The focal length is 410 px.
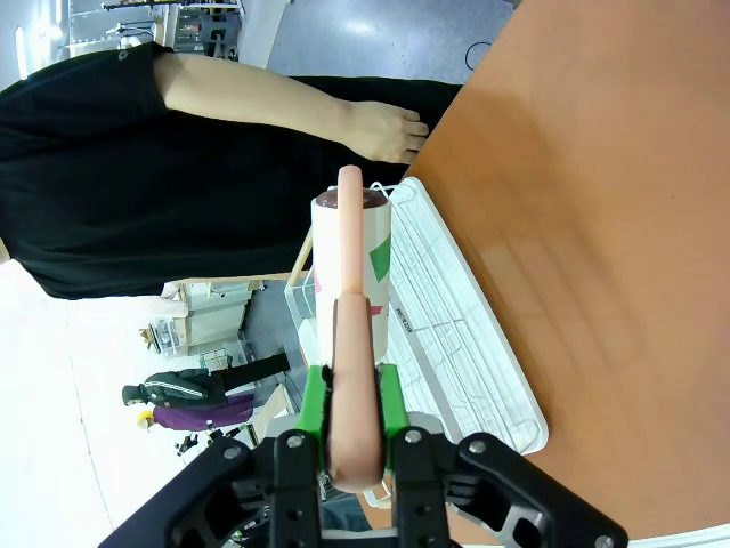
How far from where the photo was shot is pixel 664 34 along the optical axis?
0.25 meters

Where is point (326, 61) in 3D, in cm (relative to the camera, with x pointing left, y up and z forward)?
(26.0, 144.9, 246.1)

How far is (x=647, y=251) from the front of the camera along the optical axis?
323 millimetres

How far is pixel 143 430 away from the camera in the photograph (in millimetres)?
4483

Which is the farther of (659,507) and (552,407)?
(552,407)

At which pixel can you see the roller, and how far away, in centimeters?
(351, 263), 18.1 centimeters

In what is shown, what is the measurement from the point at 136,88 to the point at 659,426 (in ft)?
2.30

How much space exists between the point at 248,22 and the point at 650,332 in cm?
458.4

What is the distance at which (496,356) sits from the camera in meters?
0.50

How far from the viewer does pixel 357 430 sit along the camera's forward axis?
0.392 ft

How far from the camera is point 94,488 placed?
375.0 cm

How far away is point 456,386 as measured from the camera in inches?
22.24

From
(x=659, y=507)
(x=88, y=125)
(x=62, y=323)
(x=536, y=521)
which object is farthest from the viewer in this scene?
(x=62, y=323)

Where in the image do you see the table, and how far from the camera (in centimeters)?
(593,171), 35.7 centimeters

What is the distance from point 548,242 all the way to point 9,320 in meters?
6.44

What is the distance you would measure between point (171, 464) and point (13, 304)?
10.676 feet

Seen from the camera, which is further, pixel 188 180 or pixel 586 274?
pixel 188 180

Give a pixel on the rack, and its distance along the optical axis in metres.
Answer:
(456, 331), 0.556 metres

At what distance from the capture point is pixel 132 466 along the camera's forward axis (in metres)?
4.16

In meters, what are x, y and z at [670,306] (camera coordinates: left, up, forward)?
(-0.278, -0.023, 0.309)
